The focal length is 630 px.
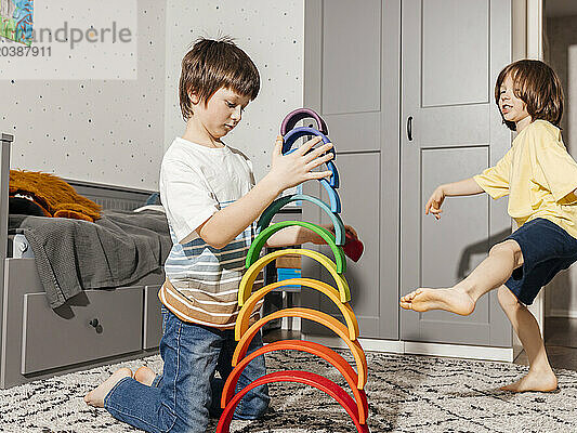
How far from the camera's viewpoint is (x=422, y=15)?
259 cm

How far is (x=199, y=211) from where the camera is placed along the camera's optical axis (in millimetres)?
1241

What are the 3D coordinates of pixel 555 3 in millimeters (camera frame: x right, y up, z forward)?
(1813, 1443, 4264)

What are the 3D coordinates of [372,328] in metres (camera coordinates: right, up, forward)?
(0.35, -0.46, 2.61)

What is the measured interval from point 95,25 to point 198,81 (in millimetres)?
2315

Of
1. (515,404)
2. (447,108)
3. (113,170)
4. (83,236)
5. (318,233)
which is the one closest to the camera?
(318,233)

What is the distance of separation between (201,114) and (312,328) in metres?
1.58

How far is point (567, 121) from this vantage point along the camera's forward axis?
436 cm

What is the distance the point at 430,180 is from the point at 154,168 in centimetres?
197

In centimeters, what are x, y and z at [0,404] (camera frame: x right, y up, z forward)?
(-72, -47, 160)

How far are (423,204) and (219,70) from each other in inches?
56.7

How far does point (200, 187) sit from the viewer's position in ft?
4.23

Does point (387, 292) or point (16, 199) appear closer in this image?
point (16, 199)

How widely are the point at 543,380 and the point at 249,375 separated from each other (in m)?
0.91

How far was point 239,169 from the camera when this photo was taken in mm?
1450

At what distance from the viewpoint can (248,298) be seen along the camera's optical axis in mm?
1296

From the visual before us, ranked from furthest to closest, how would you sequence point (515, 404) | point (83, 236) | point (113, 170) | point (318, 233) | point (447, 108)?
point (113, 170) → point (447, 108) → point (83, 236) → point (515, 404) → point (318, 233)

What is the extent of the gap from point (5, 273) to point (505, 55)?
6.34 feet

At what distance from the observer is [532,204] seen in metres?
1.81

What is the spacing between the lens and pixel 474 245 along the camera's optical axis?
97.1 inches

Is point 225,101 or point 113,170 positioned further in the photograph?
point 113,170

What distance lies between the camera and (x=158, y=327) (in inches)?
94.8

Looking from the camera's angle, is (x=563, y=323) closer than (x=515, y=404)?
No
